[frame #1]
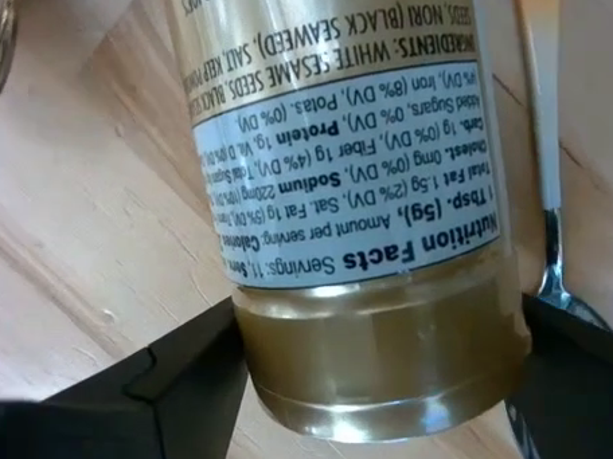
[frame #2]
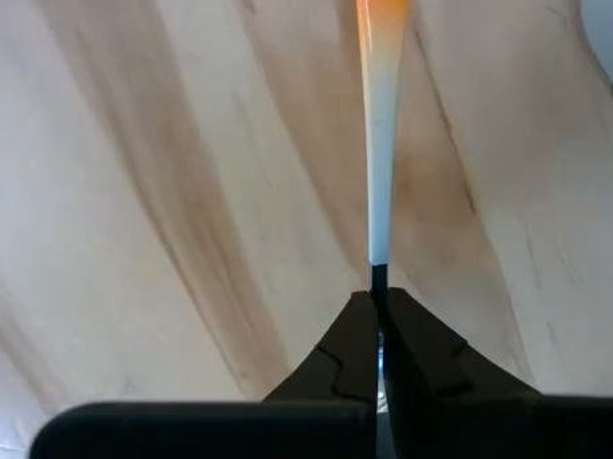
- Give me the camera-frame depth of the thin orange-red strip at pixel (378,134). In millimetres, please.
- 116 millimeters.
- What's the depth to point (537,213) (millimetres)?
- 123 millimeters.
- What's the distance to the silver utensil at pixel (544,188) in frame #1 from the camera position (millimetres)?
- 111 millimeters.
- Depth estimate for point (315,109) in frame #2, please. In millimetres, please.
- 114 millimeters.
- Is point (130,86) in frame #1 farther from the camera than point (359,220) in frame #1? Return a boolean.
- True
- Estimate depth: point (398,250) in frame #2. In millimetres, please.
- 125 millimeters.
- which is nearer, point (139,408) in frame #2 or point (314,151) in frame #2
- Point (139,408) in frame #2.
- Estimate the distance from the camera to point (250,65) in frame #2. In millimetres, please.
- 110 millimeters.
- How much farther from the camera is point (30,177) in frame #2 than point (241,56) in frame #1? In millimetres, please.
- 47 millimeters.
